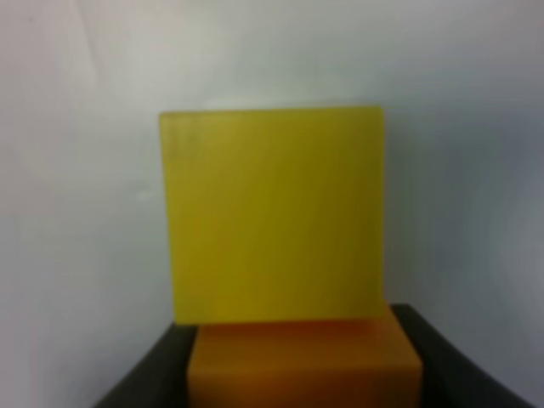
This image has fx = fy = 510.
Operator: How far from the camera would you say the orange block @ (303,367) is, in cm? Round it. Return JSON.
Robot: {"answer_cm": 9}
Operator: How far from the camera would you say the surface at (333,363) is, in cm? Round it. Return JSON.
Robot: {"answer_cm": 9}
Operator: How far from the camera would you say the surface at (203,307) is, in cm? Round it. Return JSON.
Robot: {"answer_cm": 10}
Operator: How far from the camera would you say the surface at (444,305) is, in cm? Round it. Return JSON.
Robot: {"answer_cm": 14}
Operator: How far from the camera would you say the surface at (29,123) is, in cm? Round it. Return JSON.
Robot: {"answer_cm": 13}
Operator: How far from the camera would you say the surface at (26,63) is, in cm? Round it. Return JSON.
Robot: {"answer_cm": 13}
